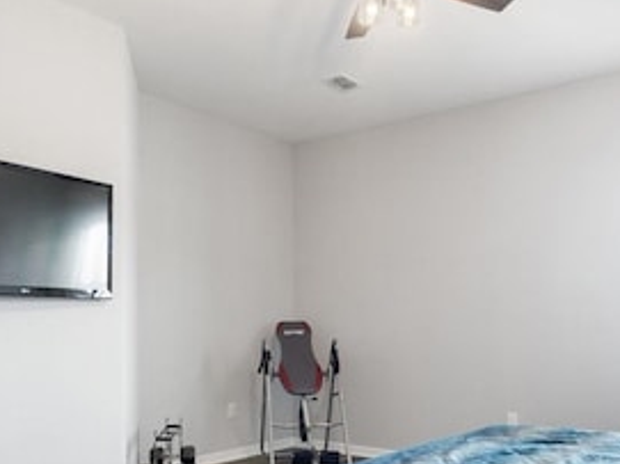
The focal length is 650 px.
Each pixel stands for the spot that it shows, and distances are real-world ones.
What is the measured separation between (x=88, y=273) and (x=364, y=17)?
2.04 meters

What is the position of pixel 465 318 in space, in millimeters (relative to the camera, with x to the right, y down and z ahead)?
(1254, 716, 5161)

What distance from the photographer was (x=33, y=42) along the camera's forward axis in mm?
3713

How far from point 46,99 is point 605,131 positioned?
364 cm

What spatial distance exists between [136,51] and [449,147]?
8.29 ft

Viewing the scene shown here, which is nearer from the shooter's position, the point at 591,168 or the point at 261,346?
the point at 591,168

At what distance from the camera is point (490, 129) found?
17.1 feet

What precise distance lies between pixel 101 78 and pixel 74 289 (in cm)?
127

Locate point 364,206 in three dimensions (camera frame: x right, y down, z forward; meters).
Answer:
(0.50, -0.19, 5.91)

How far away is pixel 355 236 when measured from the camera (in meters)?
5.95

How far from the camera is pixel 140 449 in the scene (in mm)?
4713

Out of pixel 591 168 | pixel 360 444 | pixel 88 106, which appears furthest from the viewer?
pixel 360 444

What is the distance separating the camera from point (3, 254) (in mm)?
3309

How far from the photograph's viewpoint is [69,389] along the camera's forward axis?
3.62 meters

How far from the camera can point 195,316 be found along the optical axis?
5401mm

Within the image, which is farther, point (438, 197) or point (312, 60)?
point (438, 197)

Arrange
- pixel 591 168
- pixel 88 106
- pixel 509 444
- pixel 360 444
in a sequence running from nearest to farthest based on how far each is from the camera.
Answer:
pixel 509 444 → pixel 88 106 → pixel 591 168 → pixel 360 444

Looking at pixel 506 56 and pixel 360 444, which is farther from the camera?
pixel 360 444

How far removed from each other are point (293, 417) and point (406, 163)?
8.34 ft

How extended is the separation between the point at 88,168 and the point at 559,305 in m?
3.34

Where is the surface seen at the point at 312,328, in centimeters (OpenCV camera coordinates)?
(3, 94, 613)

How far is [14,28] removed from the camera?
364cm

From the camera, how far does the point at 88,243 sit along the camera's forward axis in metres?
3.73
